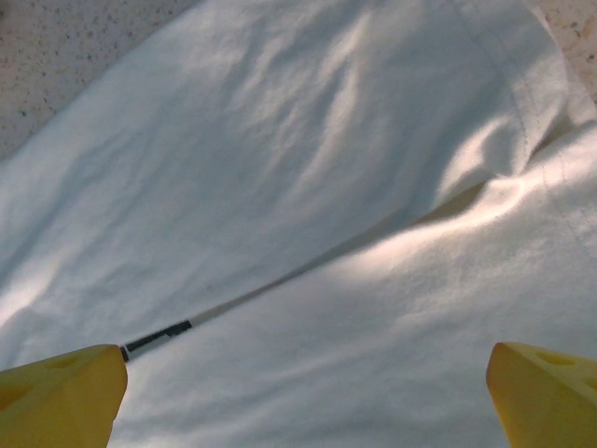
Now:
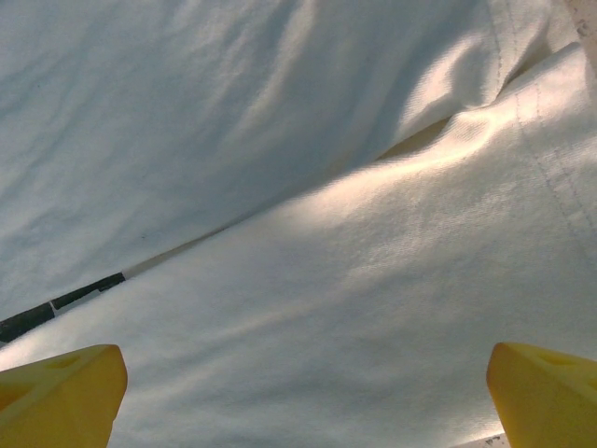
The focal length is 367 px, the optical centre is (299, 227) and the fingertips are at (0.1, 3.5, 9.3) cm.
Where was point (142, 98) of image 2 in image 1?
[205, 167]
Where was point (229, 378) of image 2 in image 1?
[288, 416]
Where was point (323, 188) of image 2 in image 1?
[370, 246]
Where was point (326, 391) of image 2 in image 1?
[379, 429]
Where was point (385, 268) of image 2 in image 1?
[430, 316]
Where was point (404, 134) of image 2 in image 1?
[442, 200]
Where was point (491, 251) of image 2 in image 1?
[527, 300]
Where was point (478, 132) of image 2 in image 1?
[509, 195]
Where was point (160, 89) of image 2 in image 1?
[221, 159]
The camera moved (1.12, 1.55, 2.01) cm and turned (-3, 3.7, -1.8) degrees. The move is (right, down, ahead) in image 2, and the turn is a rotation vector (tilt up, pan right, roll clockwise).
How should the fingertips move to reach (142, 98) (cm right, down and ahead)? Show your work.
In image 1: (205, 167)
Lens distortion: small
Without the rotation = (205, 167) rotated by (3, -3.7, 1.8) degrees = (180, 142)
Parallax in y = 142 − 98 = 44 px
Pixels from centre = 142 − 227 = -85 px
Depth = (focal length × move down − pixels from centre × move ahead) ÷ parallax = (367 × 1.55 − (-85) × 2.01) ÷ 44 = (568.85 − (-170.85)) ÷ 44 = 739.7 ÷ 44 = 16.8 cm
Right of the camera = (x − centre x) × depth ÷ focal length = (142 − 299) × 16.8 ÷ 367 = -7.2 cm
Down from the camera = (y − centre y) × depth ÷ focal length = (98 − 227) × 16.8 ÷ 367 = -5.9 cm
From the fingertips = (right, down, depth) − fingertips = (-7.2, -5.9, 16.8) − (0.1, 3.5, 9.3) = (-7.3, -9.4, 7.5) cm
Would closing now pinch that exact spot? no
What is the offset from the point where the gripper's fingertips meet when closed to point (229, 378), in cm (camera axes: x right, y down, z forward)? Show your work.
In image 1: (288, 416)
Lens distortion: small
Without the rotation = (288, 416) rotated by (3, -3.7, 1.8) degrees = (259, 392)
Parallax in x = 259 − 229 = 30 px
Pixels from centre = 259 − 299 = -40 px
Depth = (focal length × move right − pixels from centre × move ahead) ÷ parallax = (367 × 1.12 − (-40) × 2.01) ÷ 30 = (411.04 − (-80.4)) ÷ 30 = 491.44 ÷ 30 = 16.4 cm
Right of the camera = (x − centre x) × depth ÷ focal length = (229 − 299) × 16.4 ÷ 367 = -3.1 cm
Down from the camera = (y − centre y) × depth ÷ focal length = (378 − 227) × 16.4 ÷ 367 = 6.7 cm
From the fingertips = (right, down, depth) − fingertips = (-3.1, 6.7, 16.4) − (0.1, 3.5, 9.3) = (-3.2, 3.2, 7.1) cm
Would closing now pinch that exact spot? no
